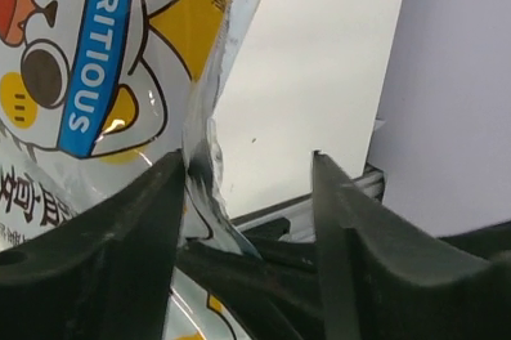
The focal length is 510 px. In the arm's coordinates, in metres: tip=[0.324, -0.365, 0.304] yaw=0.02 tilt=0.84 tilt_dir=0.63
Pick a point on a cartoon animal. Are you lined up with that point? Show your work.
Cartoon animal: pixel (39, 4)
Where the gripper would land if lowered vertically: (153, 107)
Gap right in the image ≈ -0.021 m
Gap up in the image ≈ 0.035 m
Image right, in the arm's axes = (cos(yaw), sin(yaw)) = (cos(0.02), sin(0.02)) = (1.000, 0.020)
Image up, in the arm's axes = (-sin(yaw), cos(yaw)) = (-0.020, 1.000)
Move = gap right × image right + gap up × image up = -0.021 × (1.000, 0.020) + 0.035 × (-0.020, 1.000) = (-0.022, 0.035) m
Target = tip + move = (0.324, -0.365) + (-0.022, 0.035) = (0.302, -0.330) m
Distance to move = √((-0.022)² + 0.035²) = 0.041 m
Lined up (within 0.02 m)? 0.041 ≥ 0.02, so no
